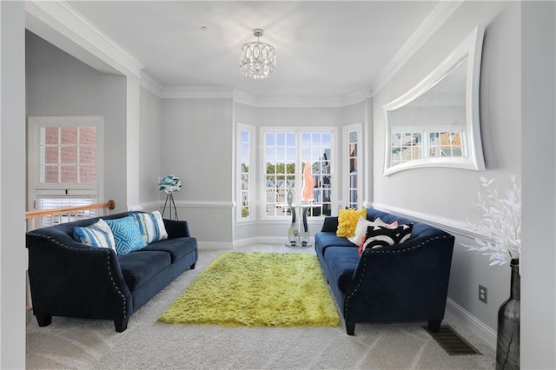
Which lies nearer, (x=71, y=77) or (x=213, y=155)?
(x=71, y=77)

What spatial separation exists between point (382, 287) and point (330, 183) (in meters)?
3.66

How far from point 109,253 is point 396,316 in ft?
7.40

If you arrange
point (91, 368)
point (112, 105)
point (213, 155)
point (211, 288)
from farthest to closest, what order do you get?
point (213, 155)
point (112, 105)
point (211, 288)
point (91, 368)

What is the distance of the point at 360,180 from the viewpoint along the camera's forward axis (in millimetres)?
5469

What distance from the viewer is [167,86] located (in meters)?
5.26

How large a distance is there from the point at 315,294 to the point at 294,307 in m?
0.38

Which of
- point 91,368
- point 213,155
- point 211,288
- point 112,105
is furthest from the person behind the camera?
point 213,155

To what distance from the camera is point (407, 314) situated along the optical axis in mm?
2363

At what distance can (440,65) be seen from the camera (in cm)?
275

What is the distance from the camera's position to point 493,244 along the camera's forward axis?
7.30 feet

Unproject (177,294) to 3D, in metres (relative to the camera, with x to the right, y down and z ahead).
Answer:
(-1.03, 1.12, 3.18)

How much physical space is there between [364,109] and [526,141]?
15.4 feet

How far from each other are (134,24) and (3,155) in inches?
126

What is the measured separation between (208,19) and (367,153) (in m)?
3.24

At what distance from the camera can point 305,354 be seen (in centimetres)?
212

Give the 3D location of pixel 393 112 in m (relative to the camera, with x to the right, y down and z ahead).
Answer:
(1.50, -0.94, 4.05)

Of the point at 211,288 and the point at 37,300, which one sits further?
the point at 211,288

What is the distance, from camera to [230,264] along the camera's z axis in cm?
423

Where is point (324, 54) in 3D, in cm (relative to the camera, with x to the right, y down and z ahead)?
(57, -161, 385)

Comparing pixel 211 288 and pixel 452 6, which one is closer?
pixel 452 6

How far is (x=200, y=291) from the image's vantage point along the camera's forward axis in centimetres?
321

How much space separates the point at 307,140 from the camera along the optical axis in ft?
19.5
